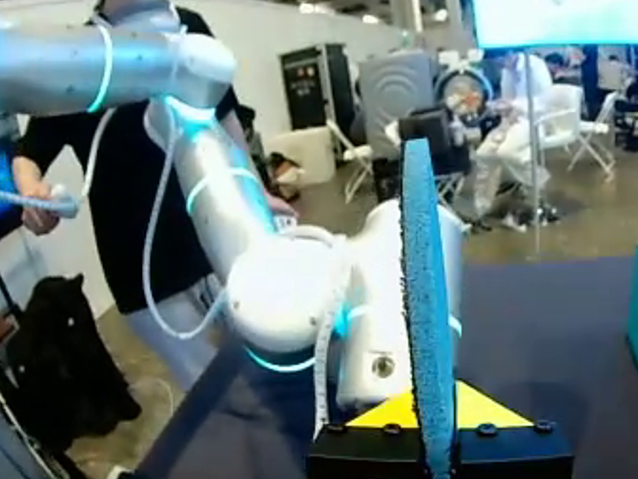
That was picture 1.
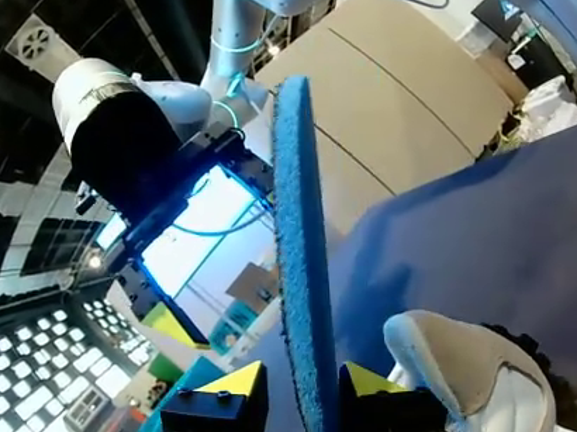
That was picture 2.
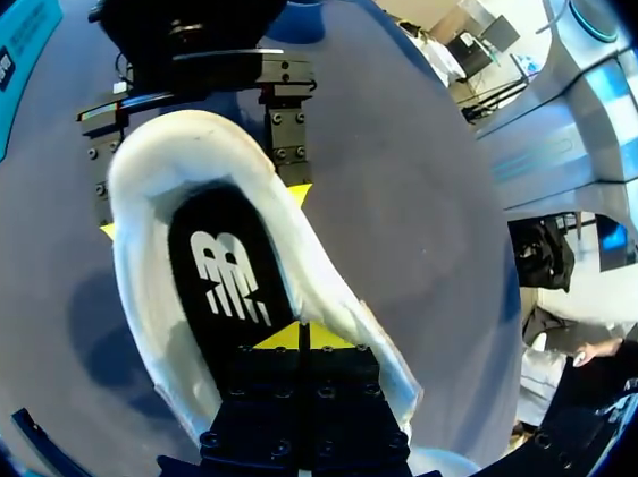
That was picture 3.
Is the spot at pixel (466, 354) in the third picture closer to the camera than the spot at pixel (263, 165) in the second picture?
no
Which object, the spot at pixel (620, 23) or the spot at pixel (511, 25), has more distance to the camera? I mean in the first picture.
the spot at pixel (511, 25)
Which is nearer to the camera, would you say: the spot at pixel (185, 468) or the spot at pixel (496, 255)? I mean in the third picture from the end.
the spot at pixel (185, 468)
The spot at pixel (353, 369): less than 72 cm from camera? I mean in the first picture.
yes
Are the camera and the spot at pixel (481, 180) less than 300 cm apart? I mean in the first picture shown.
yes
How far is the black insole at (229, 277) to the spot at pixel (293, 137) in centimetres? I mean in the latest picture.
8 cm
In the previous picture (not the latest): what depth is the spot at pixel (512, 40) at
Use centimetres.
156 cm
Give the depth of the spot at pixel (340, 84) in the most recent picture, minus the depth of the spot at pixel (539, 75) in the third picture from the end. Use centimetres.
-183 cm
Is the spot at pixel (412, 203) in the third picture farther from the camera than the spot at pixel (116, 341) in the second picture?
no
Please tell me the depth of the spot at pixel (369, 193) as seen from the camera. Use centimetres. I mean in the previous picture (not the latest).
216 cm
